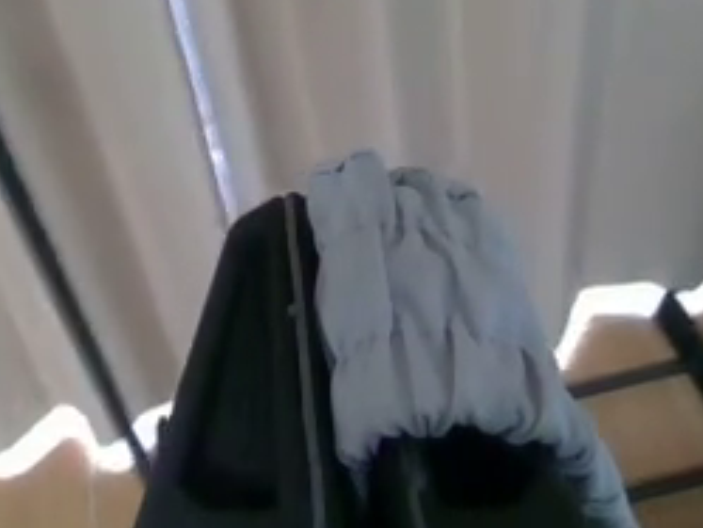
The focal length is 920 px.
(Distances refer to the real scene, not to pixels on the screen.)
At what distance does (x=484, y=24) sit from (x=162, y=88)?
1.102 ft

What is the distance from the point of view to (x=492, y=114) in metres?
1.054

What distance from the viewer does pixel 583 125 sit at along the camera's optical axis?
1072mm

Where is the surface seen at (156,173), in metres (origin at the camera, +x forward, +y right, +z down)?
(1.001, -0.216, -0.100)

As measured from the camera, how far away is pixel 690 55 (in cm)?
106.4

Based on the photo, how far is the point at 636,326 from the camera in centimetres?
140.6

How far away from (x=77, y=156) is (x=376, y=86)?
0.330m

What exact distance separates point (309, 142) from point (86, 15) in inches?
11.48

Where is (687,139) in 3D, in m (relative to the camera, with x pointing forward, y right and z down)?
(1.161, 0.398, -0.150)

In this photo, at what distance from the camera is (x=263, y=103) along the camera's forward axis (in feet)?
3.173

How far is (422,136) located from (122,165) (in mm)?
334

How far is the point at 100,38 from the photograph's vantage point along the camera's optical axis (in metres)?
0.876

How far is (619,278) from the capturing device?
1.351 metres

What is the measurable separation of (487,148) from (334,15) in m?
0.267

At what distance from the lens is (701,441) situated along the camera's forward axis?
4.205 ft

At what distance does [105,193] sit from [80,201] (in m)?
0.031

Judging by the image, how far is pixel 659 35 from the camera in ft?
3.403

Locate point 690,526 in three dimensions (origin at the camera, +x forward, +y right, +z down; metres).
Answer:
(1.207, 0.419, 0.329)
